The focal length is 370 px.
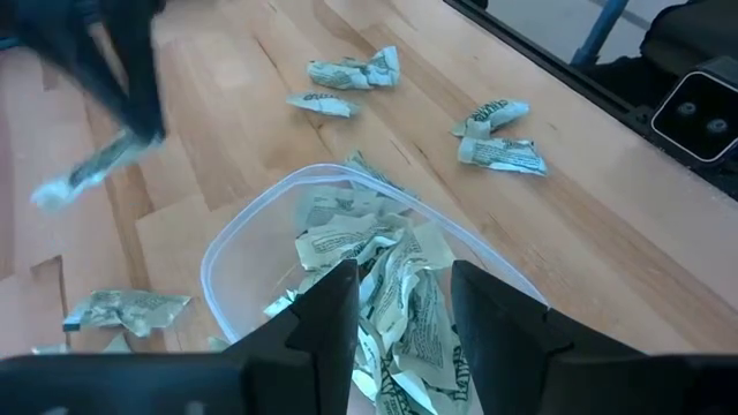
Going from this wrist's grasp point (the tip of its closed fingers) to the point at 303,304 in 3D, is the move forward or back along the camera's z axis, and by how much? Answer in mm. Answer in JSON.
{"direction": "back", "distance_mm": 33}

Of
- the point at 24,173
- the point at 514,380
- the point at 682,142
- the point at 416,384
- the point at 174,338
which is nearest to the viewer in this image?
the point at 514,380

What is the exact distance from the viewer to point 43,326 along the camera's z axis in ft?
0.64

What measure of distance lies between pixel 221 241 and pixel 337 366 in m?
0.17

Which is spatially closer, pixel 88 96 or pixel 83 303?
pixel 83 303

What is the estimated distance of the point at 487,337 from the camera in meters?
0.08

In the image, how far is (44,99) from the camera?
0.30 m

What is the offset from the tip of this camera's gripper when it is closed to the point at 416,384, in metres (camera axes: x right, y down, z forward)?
(0.006, 0.044, 0.025)

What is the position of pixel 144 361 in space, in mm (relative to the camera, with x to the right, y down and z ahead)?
(-21, 14, 35)

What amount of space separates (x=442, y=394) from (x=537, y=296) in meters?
0.08

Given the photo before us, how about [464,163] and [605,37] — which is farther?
[605,37]

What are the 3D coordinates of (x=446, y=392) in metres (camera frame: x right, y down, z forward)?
(0.029, 0.072, 0.147)

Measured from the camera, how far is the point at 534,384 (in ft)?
0.20

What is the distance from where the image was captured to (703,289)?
18.8cm

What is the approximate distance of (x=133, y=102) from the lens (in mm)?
148

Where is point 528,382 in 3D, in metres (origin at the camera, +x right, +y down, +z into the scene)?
(0.027, 0.030, 0.064)

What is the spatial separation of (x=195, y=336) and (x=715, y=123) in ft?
1.00

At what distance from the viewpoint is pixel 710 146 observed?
214mm

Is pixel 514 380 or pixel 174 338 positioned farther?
pixel 174 338

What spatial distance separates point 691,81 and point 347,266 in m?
0.23

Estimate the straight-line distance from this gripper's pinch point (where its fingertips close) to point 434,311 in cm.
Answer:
5.0

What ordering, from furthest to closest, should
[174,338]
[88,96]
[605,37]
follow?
1. [605,37]
2. [88,96]
3. [174,338]

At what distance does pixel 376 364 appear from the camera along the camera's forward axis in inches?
6.00

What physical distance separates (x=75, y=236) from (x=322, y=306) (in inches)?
9.05

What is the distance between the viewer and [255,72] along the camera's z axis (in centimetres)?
31.2

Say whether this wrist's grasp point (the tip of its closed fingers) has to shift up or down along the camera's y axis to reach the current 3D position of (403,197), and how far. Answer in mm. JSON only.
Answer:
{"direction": "up", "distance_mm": 27}

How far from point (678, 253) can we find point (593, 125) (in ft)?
0.33
